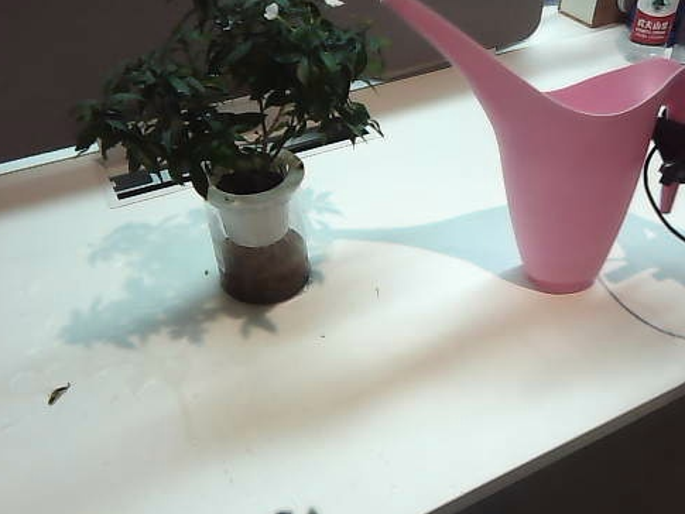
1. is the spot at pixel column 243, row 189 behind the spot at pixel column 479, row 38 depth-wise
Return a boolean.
False
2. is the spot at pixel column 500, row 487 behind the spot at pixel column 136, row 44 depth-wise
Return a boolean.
False
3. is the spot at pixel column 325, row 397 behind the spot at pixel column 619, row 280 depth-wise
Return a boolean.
False
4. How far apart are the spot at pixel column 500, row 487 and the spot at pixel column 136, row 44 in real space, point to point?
71.9 cm.
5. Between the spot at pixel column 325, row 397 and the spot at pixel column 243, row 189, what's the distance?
21.8 cm.
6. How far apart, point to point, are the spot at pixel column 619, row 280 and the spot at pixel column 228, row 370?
44.1 cm.
